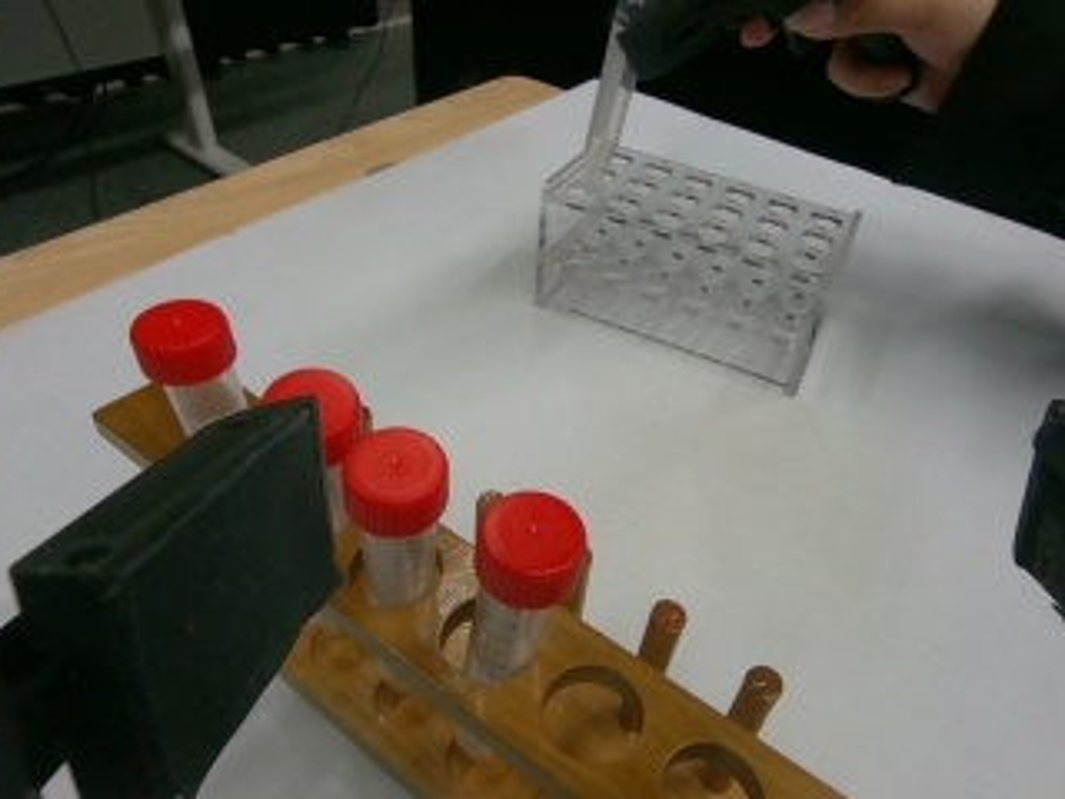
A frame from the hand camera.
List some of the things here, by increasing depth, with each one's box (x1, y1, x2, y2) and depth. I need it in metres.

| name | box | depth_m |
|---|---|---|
| wooden test tube rack | [93, 386, 842, 799] | 0.230 |
| clear acrylic tube rack | [536, 0, 859, 393] | 0.355 |

